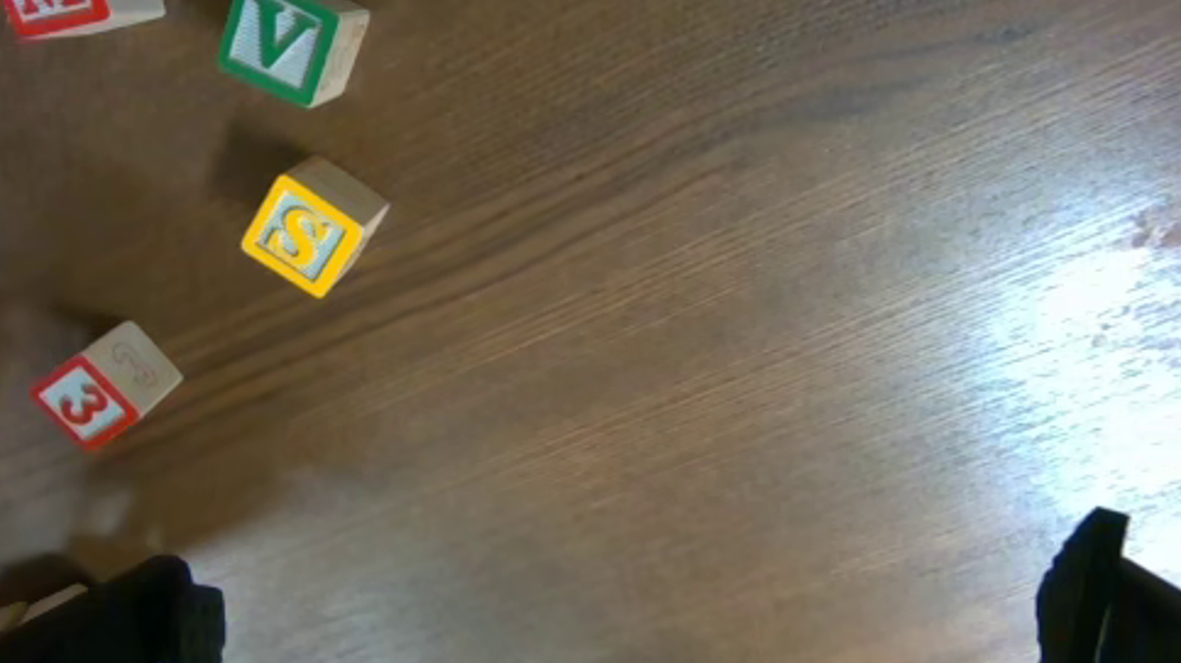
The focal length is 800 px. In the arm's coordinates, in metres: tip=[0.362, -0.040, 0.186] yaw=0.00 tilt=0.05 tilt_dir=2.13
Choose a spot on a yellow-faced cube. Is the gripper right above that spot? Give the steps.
Yellow-faced cube: at (321, 211)
Where the gripper would land: (607, 205)
Offset right in the picture ~ -0.089 m
Offset up in the picture ~ 0.005 m
Picture right, in the arm's axes = (cos(yaw), sin(yaw)) = (cos(0.00), sin(0.00)) = (1.000, 0.000)
Picture up, in the arm's axes = (-sin(yaw), cos(yaw)) = (0.000, 1.000)
Move = offset right * picture right + offset up * picture up = -0.089 * (1.000, 0.000) + 0.005 * (0.000, 1.000) = (-0.089, 0.005) m
New position = tip + move = (0.362, -0.040) + (-0.089, 0.005) = (0.273, -0.035) m
Distance to move = sqrt((-0.089)**2 + 0.005**2) = 0.089 m
Lined up (within 0.02 m)? 0.089 >= 0.02, so no
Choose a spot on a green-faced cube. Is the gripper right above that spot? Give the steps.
Green-faced cube: at (294, 25)
Where the gripper would land: (607, 205)
Offset right in the picture ~ -0.090 m
Offset up in the picture ~ 0.060 m
Picture right, in the arm's axes = (cos(yaw), sin(yaw)) = (cos(0.00), sin(0.00)) = (1.000, 0.000)
Picture up, in the arm's axes = (-sin(yaw), cos(yaw)) = (0.000, 1.000)
Move = offset right * picture right + offset up * picture up = -0.090 * (1.000, 0.000) + 0.060 * (0.000, 1.000) = (-0.090, 0.060) m
New position = tip + move = (0.362, -0.040) + (-0.090, 0.060) = (0.272, 0.020) m
Distance to move = sqrt((-0.090)**2 + 0.060**2) = 0.108 m
Lined up (within 0.02 m)? 0.108 >= 0.02, so no
